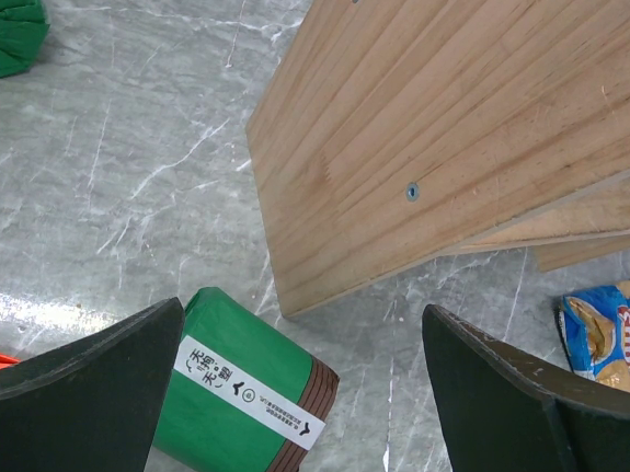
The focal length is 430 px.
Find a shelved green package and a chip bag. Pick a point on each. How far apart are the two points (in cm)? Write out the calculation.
Shelved green package: pixel (249, 400), depth: about 25.7 cm
Chip bag: pixel (615, 326), depth: about 53.3 cm
Offset in the image plane: about 41.5 cm
Depth offset = 53.3 - 25.7 = 27.6 cm
Distance = sqrt(offset in the image plane^2 + depth offset^2) = sqrt(41.5^2 + 27.6^2) = 49.8 cm
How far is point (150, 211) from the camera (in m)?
0.37
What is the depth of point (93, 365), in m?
0.09
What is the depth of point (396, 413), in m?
0.43
